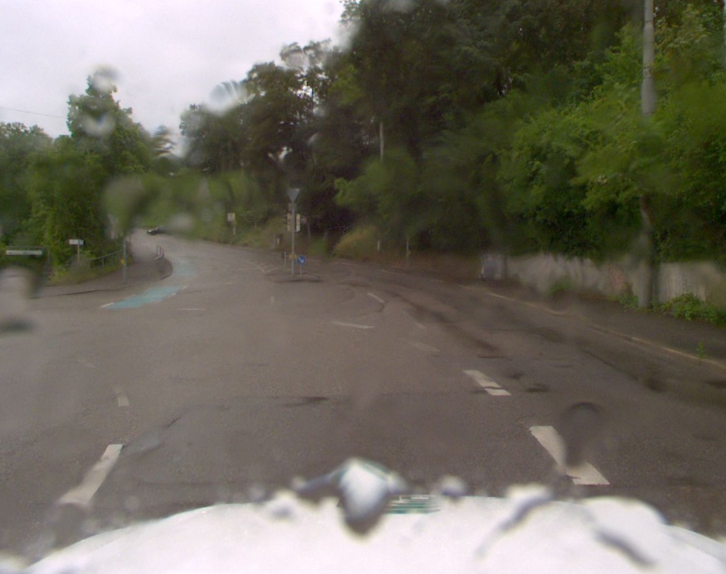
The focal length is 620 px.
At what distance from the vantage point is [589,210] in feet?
59.5

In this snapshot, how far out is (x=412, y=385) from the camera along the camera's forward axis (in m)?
7.46

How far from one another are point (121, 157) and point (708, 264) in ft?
109

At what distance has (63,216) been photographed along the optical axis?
109 feet

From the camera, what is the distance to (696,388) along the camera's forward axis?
7.34m

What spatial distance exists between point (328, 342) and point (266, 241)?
51.8 metres

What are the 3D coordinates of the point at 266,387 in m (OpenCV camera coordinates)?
(-1.13, 1.16, 7.43)

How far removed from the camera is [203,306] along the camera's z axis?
18.6m

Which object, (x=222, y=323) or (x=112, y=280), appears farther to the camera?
(x=112, y=280)

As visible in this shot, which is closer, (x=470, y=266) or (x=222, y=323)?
(x=222, y=323)

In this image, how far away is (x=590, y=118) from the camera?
18.6 metres

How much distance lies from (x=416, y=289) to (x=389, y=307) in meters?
5.99

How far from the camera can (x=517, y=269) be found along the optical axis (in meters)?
25.4

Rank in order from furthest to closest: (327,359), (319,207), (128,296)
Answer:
1. (319,207)
2. (128,296)
3. (327,359)

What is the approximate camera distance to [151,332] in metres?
13.2

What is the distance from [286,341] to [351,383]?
388cm

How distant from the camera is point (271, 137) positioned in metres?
53.2

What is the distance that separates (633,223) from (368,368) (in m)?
10.7

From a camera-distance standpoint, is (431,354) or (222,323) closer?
(431,354)

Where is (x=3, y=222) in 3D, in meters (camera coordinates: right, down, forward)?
(-41.46, -7.44, 72.81)

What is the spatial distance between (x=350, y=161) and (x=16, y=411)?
48389 mm

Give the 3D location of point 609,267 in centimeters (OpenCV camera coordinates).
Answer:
(705, -56, 1761)

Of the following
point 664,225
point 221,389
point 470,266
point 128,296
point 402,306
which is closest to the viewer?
point 221,389
